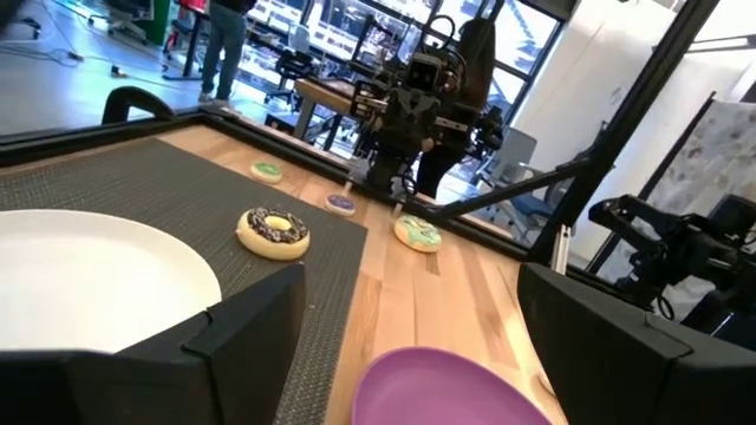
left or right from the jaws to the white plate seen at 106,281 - left
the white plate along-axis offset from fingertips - 0.158 m
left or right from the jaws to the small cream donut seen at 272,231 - left
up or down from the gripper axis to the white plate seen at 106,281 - down
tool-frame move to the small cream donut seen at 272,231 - left: 0.129 m, down: 0.102 m, forward: 0.290 m
